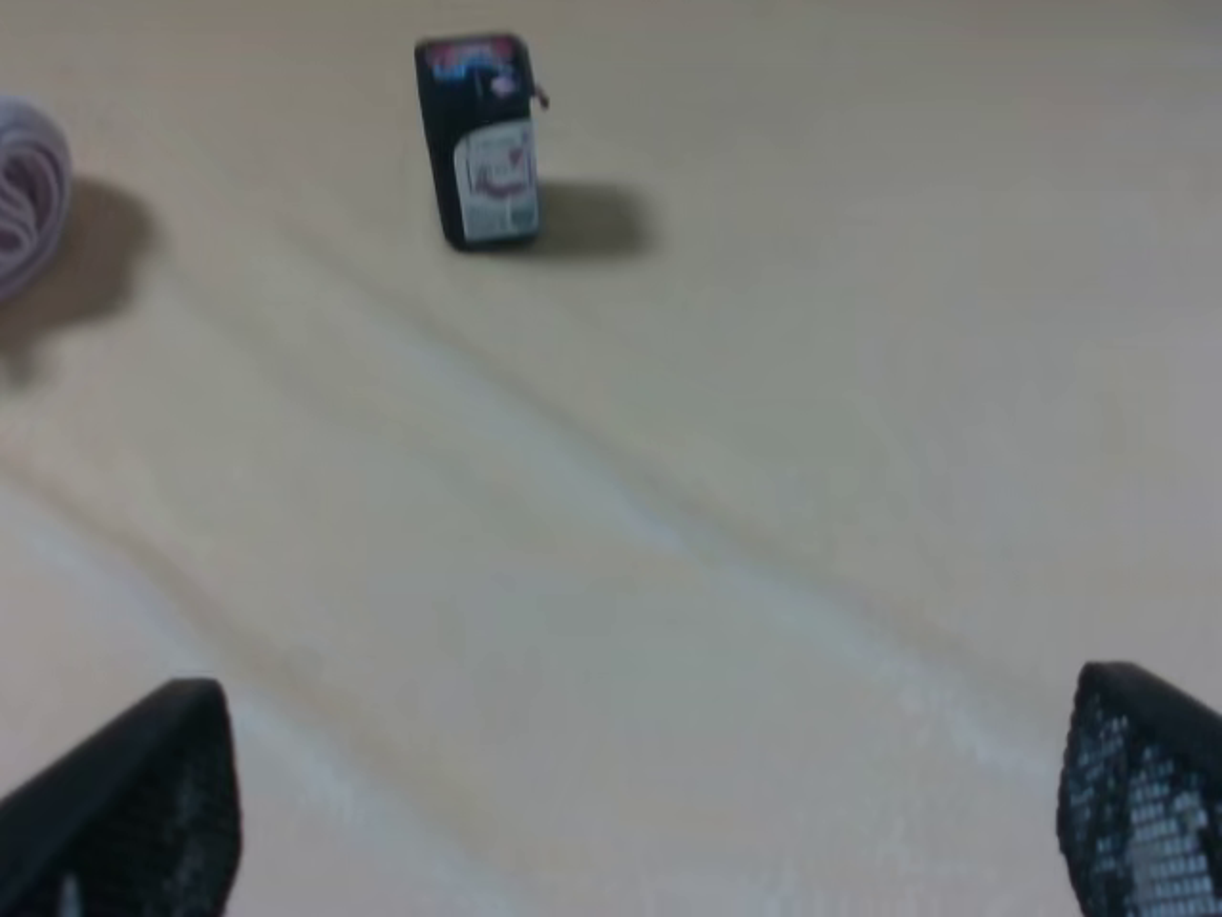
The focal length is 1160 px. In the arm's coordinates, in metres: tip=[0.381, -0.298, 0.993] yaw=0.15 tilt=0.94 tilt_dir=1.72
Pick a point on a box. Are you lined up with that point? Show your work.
Box: at (478, 138)
Spot straight below the gripper: below the picture
Error right in the picture: about -0.045 m
Error up in the picture: about 0.303 m
Picture right, in the arm's axes = (cos(yaw), sin(yaw)) = (cos(0.15), sin(0.15)) = (0.989, 0.149)
Picture up, in the arm's axes = (-sin(yaw), cos(yaw)) = (-0.149, 0.989)
Move = error right * picture right + error up * picture up = -0.045 * (0.989, 0.149) + 0.303 * (-0.149, 0.989) = (-0.090, 0.293) m
Goal = tip + move = (0.381, -0.298) + (-0.090, 0.293) = (0.291, -0.005) m
Length of the move = sqrt((-0.090)^2 + 0.293^2) = 0.307 m
Lined up (within 0.02 m)? 0.307 >= 0.02, so no
